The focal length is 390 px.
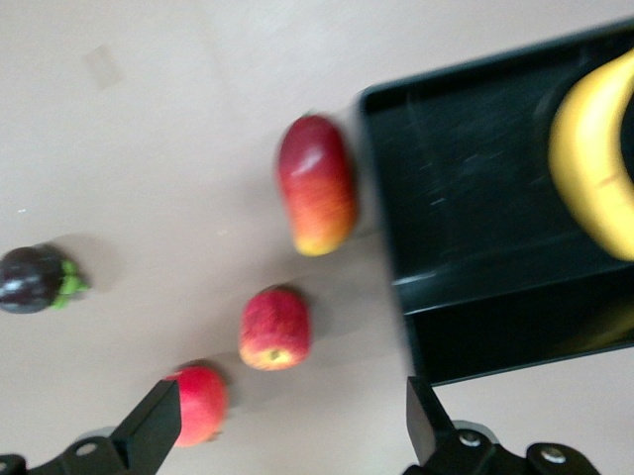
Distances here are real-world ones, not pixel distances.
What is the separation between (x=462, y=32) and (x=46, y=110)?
0.36m

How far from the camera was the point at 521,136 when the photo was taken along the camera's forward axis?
0.34 meters

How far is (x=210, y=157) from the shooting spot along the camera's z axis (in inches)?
13.78

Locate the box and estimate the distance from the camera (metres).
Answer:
(475, 209), 0.365 metres

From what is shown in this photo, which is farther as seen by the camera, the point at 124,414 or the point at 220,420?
the point at 124,414

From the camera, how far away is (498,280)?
39.1cm

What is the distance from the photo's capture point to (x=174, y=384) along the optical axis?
0.481 feet

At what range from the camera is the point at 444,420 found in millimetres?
116

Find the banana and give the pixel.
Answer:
(595, 167)

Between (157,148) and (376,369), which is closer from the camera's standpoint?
(157,148)

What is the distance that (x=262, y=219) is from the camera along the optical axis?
370 mm

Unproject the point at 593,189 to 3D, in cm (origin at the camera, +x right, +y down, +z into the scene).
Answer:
(23.3, -4.5, 32.4)

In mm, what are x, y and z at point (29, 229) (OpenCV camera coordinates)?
(-286, -13, 374)

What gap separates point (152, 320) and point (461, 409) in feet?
1.20

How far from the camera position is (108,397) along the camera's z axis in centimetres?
44.6

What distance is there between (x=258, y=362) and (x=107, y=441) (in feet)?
0.76

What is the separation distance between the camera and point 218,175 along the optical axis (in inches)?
14.00

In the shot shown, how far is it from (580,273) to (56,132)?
52.1 centimetres

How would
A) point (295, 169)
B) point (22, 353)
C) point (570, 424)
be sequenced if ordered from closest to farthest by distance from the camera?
point (295, 169), point (22, 353), point (570, 424)
